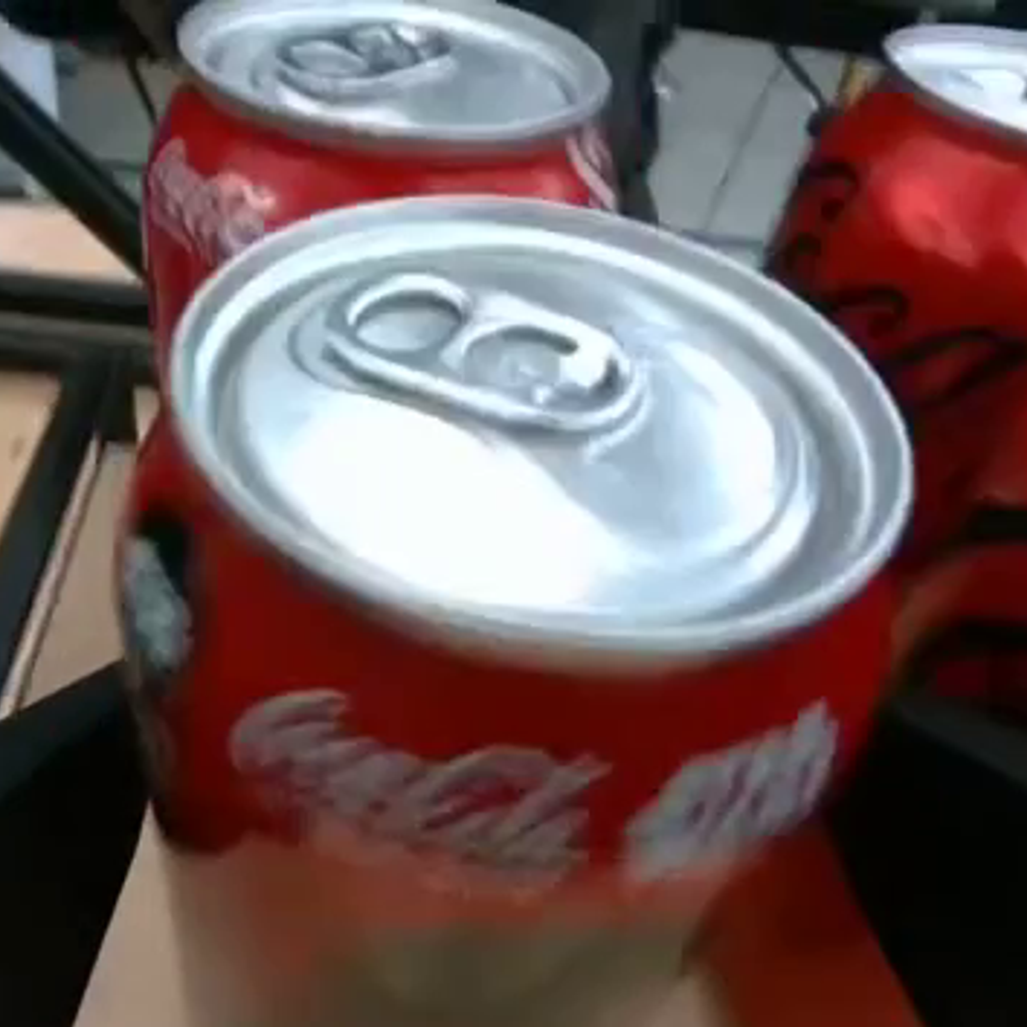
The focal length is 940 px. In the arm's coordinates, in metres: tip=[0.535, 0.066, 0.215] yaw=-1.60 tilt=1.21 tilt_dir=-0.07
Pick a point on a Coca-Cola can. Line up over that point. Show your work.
Coca-Cola can: at (514, 517)
Where the gripper would land: (486, 684)
Offset right in the picture ≈ -0.006 m (measured parallel to the ground, though from here the point appears right of the landing spot)
Offset up in the picture ≈ -0.021 m (measured parallel to the ground, though from here the point appears above the landing spot)
Picture right, in the arm's axes = (cos(yaw), sin(yaw)) = (cos(-1.60), sin(-1.60)) = (-0.029, -1.000)
Picture up, in the arm's axes = (-sin(yaw), cos(yaw)) = (1.000, -0.029)
Move = offset right × picture right + offset up × picture up = -0.006 × (-0.029, -1.000) + (-0.021) × (1.000, -0.029) = (-0.021, 0.007) m
New position = tip + move = (0.535, 0.066) + (-0.021, 0.007) = (0.514, 0.073) m
Distance to move = √((-0.021)² + 0.007²) = 0.022 m
Lined up already (within 0.02 m)? 0.022 ≥ 0.02, so no
